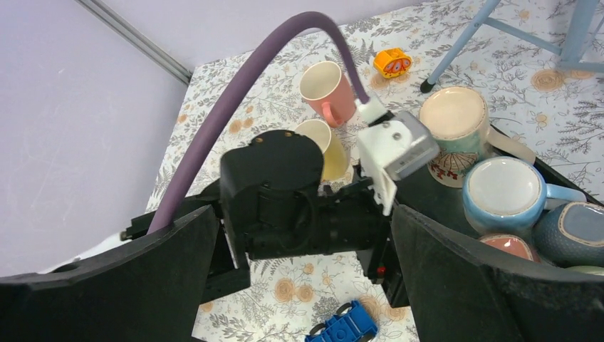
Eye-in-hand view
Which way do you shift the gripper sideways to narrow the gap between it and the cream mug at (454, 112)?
right

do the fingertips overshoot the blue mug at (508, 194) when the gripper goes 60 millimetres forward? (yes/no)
No.

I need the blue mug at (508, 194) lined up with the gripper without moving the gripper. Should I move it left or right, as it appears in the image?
left

